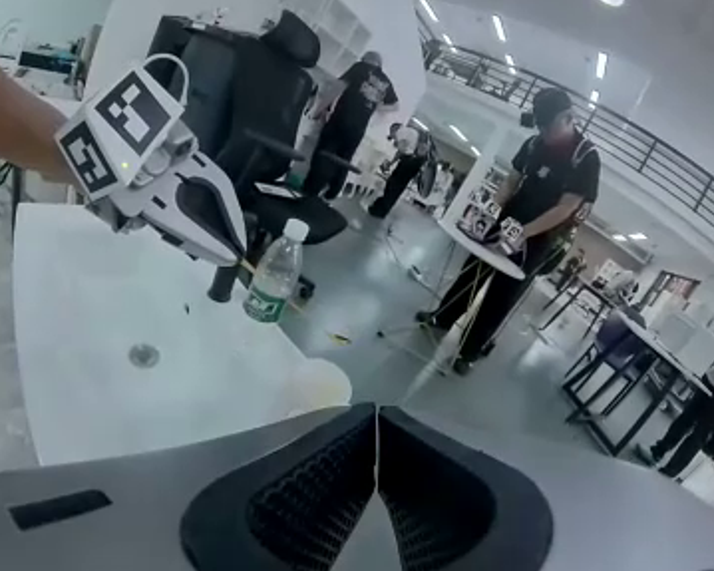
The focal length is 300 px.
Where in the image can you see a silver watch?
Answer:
No silver watch in view, so I can't say.
